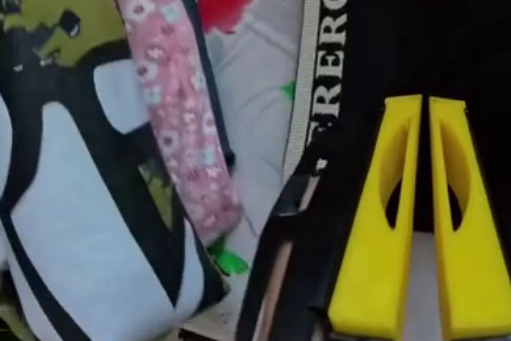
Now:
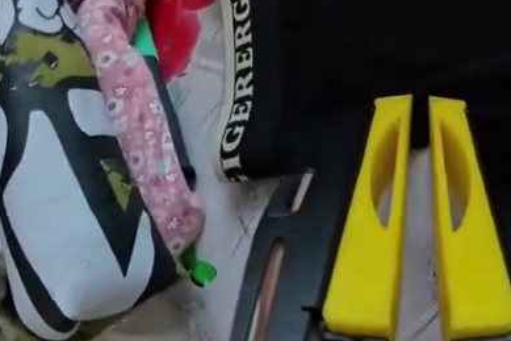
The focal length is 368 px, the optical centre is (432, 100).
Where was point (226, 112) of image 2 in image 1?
[296, 115]
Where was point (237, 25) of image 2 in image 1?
[326, 12]
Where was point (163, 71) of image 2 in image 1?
[202, 20]
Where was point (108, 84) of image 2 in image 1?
[139, 44]
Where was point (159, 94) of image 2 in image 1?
[200, 58]
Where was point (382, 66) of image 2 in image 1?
[495, 118]
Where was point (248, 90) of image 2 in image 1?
[330, 98]
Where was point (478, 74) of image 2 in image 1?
out of view
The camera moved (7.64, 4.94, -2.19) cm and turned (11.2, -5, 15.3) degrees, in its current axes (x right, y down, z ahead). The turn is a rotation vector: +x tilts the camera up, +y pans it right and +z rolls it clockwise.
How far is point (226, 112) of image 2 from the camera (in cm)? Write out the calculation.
In image 1: (296, 115)
Lens distortion: too large to triangulate
Depth by eye ≈ 19.5 cm
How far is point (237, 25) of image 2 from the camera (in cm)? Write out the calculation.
In image 1: (326, 12)
Lens distortion: too large to triangulate
Depth by eye ≈ 20.7 cm
